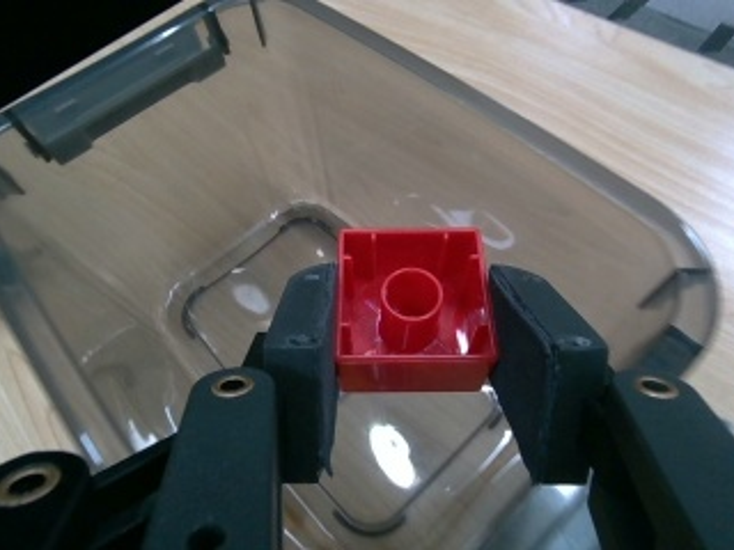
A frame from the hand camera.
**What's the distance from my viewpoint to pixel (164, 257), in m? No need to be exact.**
0.29 meters

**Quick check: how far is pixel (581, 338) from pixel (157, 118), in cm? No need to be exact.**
23 centimeters

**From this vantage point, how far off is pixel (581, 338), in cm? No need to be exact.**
7 centimeters

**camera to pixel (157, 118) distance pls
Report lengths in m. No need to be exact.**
0.24 meters

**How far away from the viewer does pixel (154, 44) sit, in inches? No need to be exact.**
9 inches

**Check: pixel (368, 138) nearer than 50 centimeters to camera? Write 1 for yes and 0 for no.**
1

